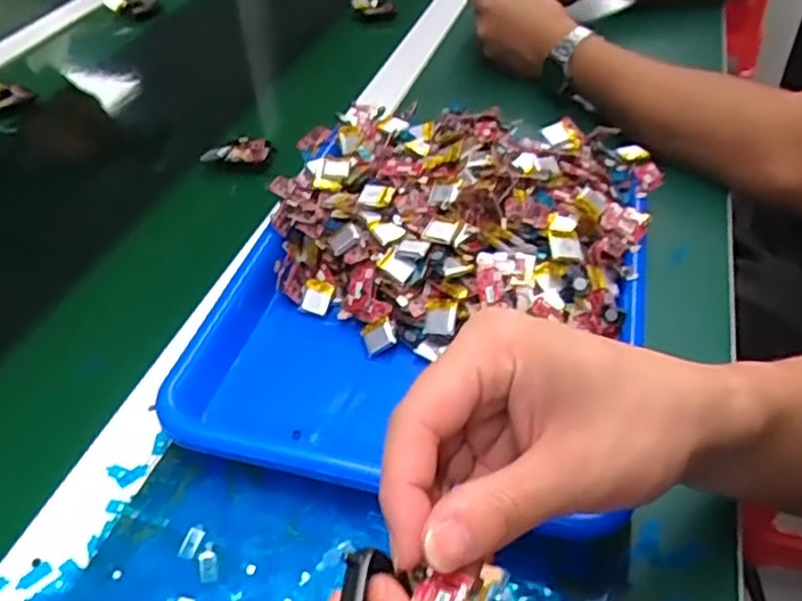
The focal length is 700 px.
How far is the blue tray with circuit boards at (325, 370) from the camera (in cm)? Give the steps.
Opposite edges: (193, 338), (639, 338)
Physical size ≈ 28.7 cm
Size in the image = 639 - 193 = 446 px
Distance from the camera = focal length * physical size / size in the image = 700 * 28.7 / 446 = 45.0 cm
